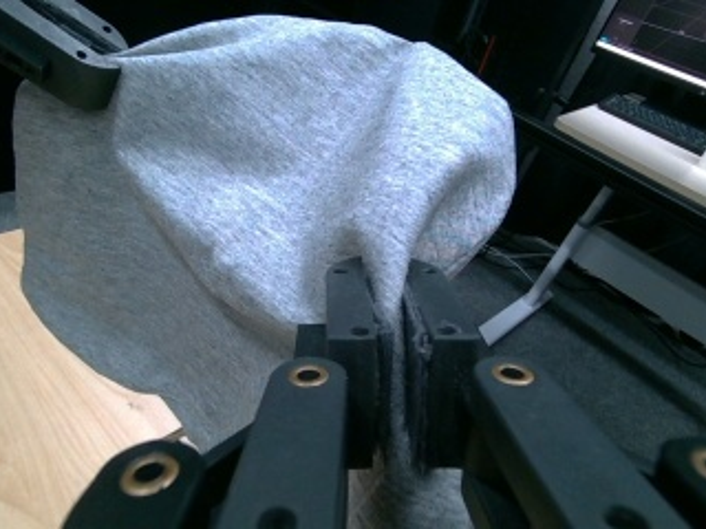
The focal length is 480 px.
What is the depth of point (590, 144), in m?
1.045
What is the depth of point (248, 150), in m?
0.168
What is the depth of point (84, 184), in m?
0.187
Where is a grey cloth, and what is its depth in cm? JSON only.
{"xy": [298, 146], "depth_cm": 16.6}
